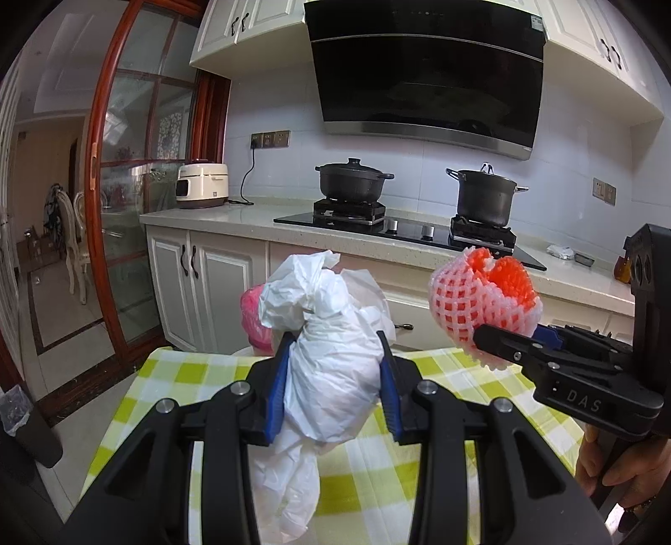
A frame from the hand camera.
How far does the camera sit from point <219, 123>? approximately 127 centimeters
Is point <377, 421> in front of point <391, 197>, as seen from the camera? yes
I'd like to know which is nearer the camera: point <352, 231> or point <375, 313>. point <375, 313>
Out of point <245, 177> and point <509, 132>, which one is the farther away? point <245, 177>
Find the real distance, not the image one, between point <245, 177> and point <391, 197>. approximately 82 centimeters
